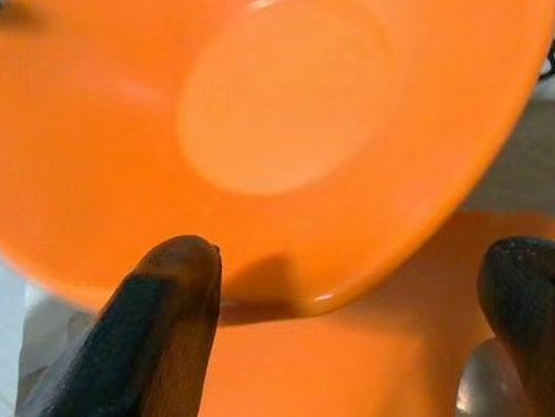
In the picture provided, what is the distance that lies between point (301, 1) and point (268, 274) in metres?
0.116

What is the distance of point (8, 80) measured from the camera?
20.3cm

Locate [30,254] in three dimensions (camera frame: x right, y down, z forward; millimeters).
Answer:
(-75, 14, 159)

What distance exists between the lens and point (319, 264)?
119 millimetres

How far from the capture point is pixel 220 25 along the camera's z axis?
0.676 ft

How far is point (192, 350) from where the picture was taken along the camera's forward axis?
0.259ft

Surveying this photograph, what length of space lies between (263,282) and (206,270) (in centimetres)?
3.5

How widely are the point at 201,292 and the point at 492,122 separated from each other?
7.0cm

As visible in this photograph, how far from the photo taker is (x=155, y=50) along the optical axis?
210 millimetres

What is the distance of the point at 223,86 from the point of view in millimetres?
197

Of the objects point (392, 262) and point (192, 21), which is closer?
point (392, 262)

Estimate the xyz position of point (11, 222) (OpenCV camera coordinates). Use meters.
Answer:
(-0.086, 0.005, 0.168)

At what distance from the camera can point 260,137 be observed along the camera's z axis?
0.178m

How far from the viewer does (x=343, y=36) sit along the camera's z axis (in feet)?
0.576

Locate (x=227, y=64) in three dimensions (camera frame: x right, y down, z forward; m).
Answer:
(-0.020, -0.057, 0.200)

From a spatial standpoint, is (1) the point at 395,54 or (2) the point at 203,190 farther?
(2) the point at 203,190

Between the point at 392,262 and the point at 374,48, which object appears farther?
the point at 374,48

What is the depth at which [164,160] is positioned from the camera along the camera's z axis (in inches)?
7.60

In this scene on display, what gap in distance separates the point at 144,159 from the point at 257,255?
0.079m

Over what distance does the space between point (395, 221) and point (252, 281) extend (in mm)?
40

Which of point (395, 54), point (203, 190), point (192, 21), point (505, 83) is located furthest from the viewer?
point (192, 21)

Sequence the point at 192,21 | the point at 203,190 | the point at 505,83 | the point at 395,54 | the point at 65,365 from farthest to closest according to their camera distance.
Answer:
the point at 192,21 → the point at 203,190 → the point at 395,54 → the point at 505,83 → the point at 65,365

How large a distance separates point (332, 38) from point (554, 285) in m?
0.130
